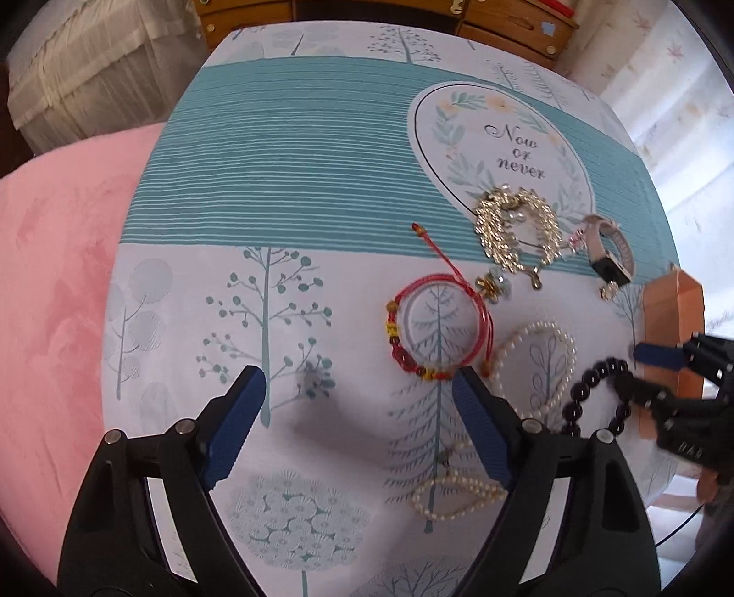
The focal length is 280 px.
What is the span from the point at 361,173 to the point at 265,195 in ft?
0.20

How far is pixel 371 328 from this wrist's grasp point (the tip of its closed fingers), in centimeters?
2.1

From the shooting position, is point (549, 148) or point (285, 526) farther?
point (549, 148)

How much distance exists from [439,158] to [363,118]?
65 millimetres

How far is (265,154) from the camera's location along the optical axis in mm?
169

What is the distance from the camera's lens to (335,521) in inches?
4.53

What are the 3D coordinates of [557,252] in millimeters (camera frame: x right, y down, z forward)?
(145, -26, 169)

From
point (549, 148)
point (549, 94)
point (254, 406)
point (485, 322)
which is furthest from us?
point (549, 94)

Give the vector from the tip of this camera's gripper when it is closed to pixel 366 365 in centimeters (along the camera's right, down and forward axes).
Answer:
(0.3, 0.4, 0.9)

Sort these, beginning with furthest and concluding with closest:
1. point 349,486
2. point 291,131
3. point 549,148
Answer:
point 549,148
point 291,131
point 349,486

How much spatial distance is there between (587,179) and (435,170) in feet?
0.60

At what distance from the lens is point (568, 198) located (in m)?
0.19

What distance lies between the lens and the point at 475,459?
0.426 feet

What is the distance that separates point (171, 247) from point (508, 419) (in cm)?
19.2

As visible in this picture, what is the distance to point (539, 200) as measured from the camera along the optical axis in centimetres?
17.8

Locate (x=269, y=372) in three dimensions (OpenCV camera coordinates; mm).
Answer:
(-47, 43, 135)

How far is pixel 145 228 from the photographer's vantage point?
14.9 centimetres

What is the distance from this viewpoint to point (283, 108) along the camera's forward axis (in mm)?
183

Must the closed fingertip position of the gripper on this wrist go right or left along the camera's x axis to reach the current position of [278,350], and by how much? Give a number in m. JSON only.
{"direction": "left", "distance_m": 0.042}

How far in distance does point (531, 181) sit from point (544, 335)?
122 mm

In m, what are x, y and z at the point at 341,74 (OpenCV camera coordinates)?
(-0.017, -0.193, 0.201)

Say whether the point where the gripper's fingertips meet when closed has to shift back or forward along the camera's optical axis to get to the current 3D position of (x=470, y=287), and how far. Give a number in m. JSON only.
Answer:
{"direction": "forward", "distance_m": 0.025}

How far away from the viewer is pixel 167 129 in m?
0.17

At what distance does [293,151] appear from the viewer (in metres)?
0.17

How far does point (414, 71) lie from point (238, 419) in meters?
0.30

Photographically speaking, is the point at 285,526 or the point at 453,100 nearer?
the point at 285,526
